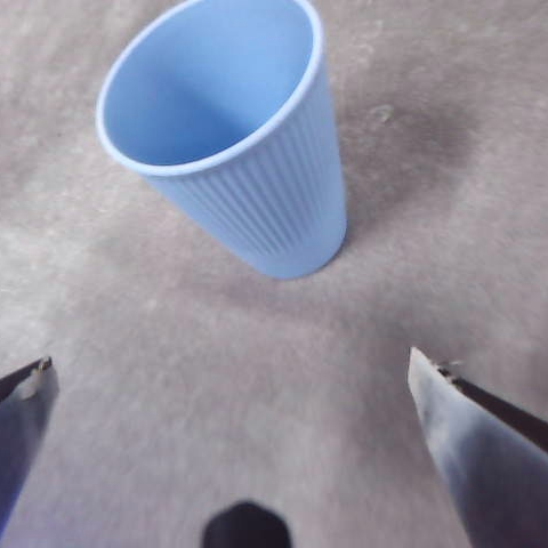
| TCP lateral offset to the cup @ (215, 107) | left by 1.0 cm |
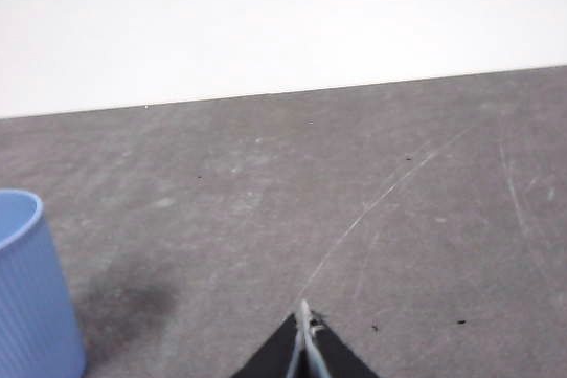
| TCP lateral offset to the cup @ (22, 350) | left by 14.5 cm |
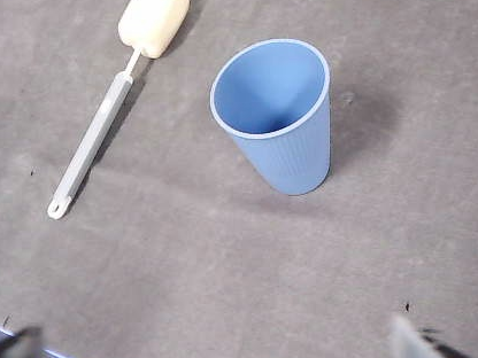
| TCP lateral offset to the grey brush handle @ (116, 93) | left by 10.9 cm |
